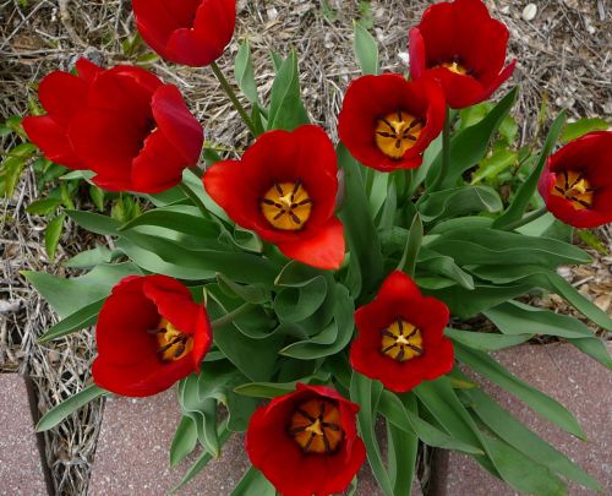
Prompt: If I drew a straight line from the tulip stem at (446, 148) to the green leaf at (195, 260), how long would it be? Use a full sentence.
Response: The actual distance between the tulip stem at (446, 148) and the green leaf at (195, 260) is close to 22.2 cm.

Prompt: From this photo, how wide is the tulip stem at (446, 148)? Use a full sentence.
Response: In reality, the tulip stem at (446, 148) is 0.6 cm wide.

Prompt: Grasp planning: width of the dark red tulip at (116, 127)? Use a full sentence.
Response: For the dark red tulip at (116, 127), the width is 11.7 cm.

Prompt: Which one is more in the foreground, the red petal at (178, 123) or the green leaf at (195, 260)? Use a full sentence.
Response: Of the red petal at (178, 123) and the green leaf at (195, 260), nearest the camera position is the red petal.

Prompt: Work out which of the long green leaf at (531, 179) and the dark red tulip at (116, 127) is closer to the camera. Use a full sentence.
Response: The long green leaf at (531, 179) and the dark red tulip at (116, 127) differ in depth, and the closer of them is the dark red tulip.

